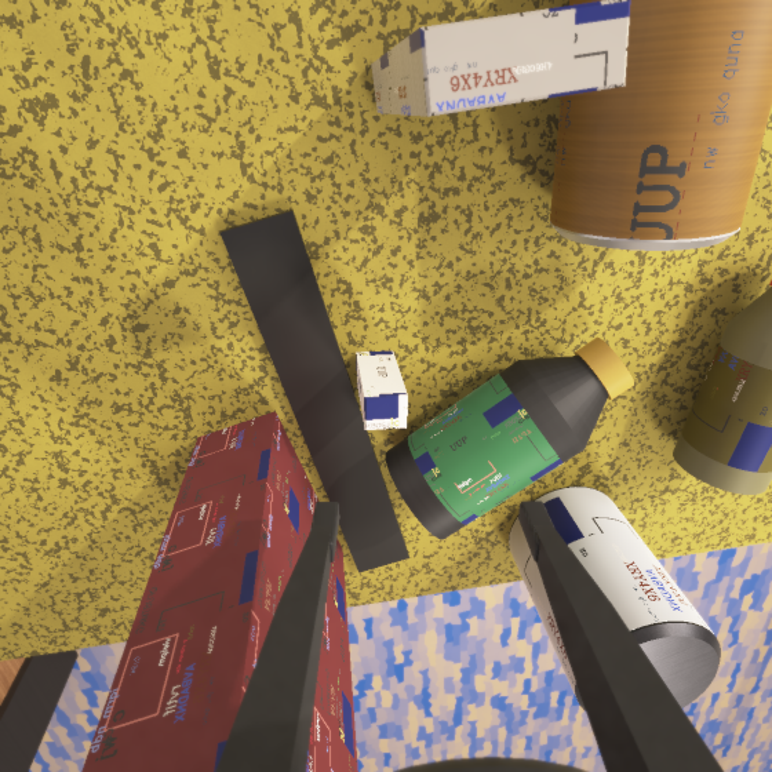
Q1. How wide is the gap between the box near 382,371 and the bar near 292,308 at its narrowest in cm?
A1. 0.3 cm

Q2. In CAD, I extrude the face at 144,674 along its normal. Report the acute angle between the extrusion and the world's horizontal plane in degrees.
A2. 0°

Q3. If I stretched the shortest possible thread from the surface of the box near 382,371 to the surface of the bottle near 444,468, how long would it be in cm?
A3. 2.3 cm

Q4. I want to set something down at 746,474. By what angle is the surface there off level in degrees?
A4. 15°

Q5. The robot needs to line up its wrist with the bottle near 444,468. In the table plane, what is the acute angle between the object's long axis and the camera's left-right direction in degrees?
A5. 37°

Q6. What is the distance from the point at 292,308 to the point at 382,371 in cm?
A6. 5.4 cm

